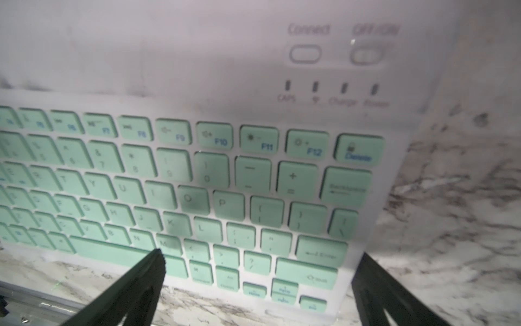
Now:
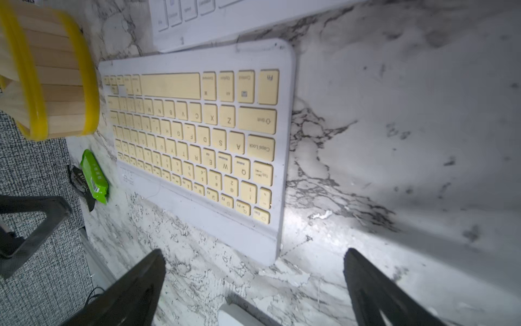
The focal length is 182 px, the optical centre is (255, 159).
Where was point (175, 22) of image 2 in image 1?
out of view
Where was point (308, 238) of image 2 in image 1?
out of view
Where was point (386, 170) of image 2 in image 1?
out of view
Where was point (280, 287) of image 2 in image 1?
out of view
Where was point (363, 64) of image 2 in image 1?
out of view
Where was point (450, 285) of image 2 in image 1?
out of view
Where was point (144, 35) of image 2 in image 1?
out of view
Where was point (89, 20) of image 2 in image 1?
out of view
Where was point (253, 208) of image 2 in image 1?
out of view
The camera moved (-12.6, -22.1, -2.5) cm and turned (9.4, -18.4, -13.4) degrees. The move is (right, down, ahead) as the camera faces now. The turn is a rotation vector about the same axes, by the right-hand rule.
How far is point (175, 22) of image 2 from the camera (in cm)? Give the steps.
In image 1: out of view, so can't triangulate
Estimated depth ≈ 14.8 cm
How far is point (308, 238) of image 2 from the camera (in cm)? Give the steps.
In image 1: out of view, so can't triangulate
Estimated depth ≈ 12.7 cm
